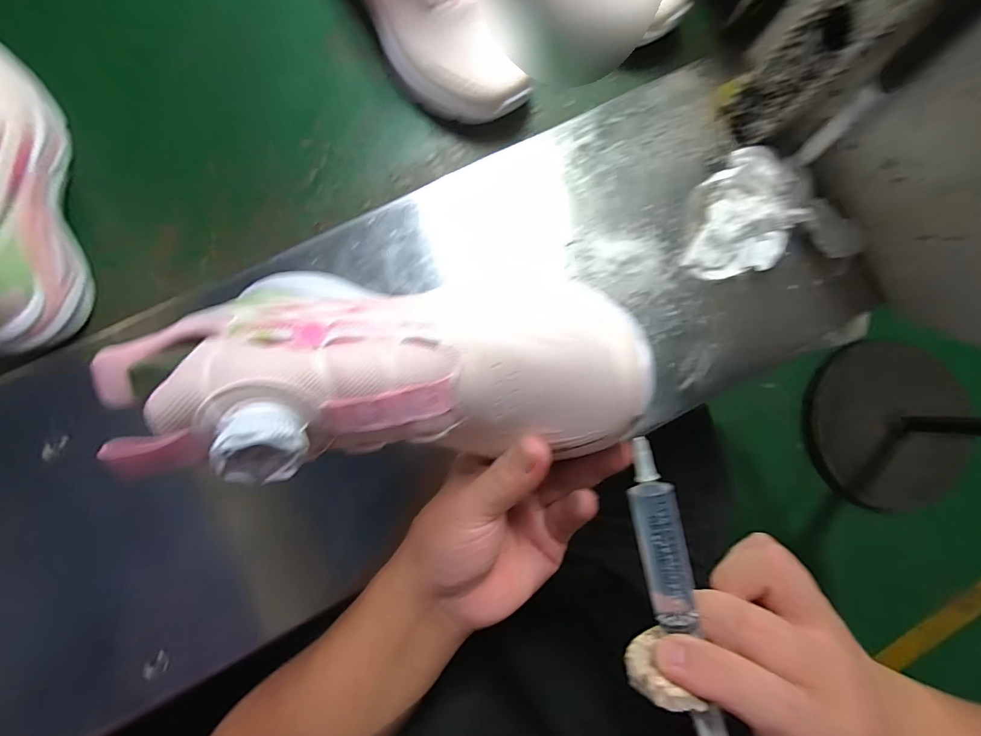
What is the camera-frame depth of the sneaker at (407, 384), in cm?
19.2
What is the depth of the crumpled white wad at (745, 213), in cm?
32.7
